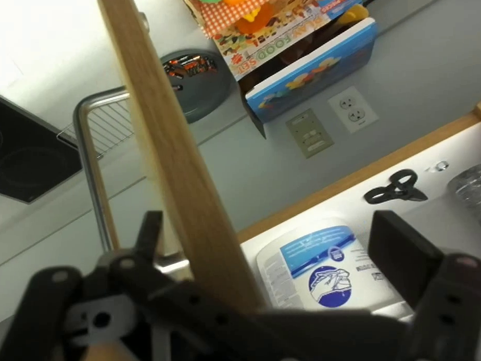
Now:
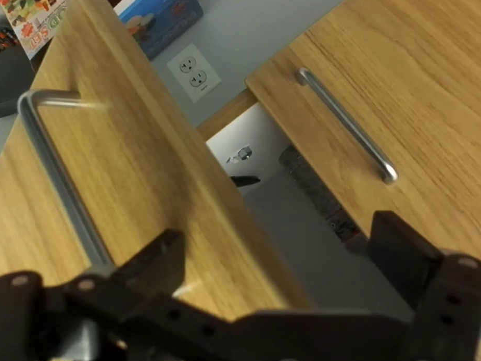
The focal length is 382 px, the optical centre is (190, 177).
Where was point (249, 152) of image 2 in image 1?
[446, 165]
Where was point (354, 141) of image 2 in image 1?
out of view
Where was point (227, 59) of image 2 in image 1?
[387, 102]
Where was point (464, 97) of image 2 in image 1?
out of view
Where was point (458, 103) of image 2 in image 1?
out of view
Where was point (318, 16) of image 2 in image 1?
[478, 76]
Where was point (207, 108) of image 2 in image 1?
[364, 139]
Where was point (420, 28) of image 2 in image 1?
out of view
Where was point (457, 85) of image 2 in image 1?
out of view
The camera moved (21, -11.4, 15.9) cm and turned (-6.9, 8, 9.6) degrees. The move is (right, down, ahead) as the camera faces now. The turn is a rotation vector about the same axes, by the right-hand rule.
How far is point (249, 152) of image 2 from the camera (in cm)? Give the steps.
Same point in image 1: (446, 165)
Lens distortion: small
Without the rotation = (446, 165) rotated by (6.9, -8, -9.6) degrees = (370, 86)
Disparity in x = 370 − 249 = 121 px
Pixels from centre = 370 − 190 = 180 px
Depth = (focal length × move right − pixels from centre × move ahead) ÷ disparity = (382 × 21 − 180 × 15.9) ÷ 121 = (8022 − 2862) ÷ 121 = 5160 ÷ 121 = 42.6 cm
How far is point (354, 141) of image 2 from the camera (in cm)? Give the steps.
Same point in image 1: out of view, so can't triangulate
Depth by eye ≈ 28.8 cm
